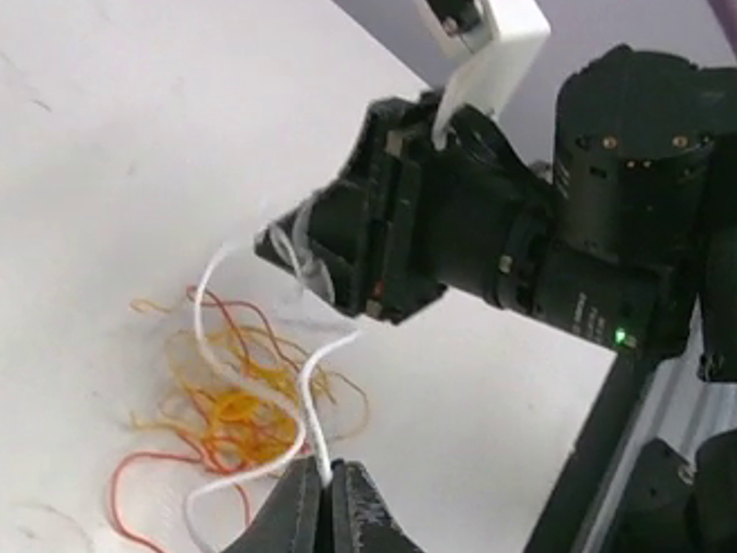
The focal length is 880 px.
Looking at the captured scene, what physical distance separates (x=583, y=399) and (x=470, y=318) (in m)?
0.106

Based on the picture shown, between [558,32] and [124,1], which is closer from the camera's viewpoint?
[124,1]

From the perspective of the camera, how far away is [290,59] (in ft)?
2.288

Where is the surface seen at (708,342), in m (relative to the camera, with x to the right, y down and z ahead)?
(0.129, 0.026, 0.337)

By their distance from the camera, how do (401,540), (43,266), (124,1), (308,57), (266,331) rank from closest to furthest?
(401,540) < (43,266) < (266,331) < (124,1) < (308,57)

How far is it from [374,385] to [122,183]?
7.99 inches

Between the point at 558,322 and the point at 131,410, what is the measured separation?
0.239 meters

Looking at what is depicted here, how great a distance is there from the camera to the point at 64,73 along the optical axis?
581mm

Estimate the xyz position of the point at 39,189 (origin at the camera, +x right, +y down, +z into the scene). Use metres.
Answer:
(-0.195, -0.050, 0.521)

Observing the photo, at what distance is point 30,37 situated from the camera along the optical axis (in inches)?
23.01

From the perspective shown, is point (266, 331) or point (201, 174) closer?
point (266, 331)

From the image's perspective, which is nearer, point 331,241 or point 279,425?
point 331,241

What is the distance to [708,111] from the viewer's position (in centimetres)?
30.1

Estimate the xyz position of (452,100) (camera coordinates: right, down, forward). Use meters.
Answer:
(0.034, -0.072, 0.377)

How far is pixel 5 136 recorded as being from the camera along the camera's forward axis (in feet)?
1.744

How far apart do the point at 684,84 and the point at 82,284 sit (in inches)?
13.31

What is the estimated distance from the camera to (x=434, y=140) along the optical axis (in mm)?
380

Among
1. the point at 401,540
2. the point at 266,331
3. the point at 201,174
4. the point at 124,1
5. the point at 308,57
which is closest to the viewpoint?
the point at 401,540

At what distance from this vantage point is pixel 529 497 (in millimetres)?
578

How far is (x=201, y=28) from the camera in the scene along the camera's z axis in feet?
2.192

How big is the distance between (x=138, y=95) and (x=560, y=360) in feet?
1.165

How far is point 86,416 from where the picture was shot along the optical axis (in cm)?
45.9

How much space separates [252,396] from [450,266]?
17.9cm
